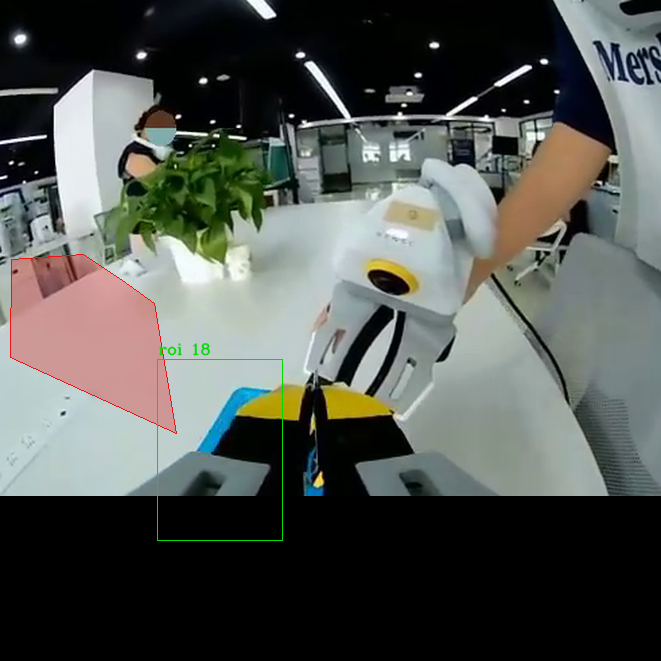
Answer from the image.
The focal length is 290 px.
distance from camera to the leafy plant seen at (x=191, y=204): 0.51 m
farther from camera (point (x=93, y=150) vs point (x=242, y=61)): point (x=242, y=61)
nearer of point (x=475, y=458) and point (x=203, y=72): point (x=475, y=458)
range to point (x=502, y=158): 4.23 m
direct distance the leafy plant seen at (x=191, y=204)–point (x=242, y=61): 3.80 m
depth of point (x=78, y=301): 0.53 m
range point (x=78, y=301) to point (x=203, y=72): 3.92 m
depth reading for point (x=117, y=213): 0.47 m
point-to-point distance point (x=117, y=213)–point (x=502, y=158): 5.38 m
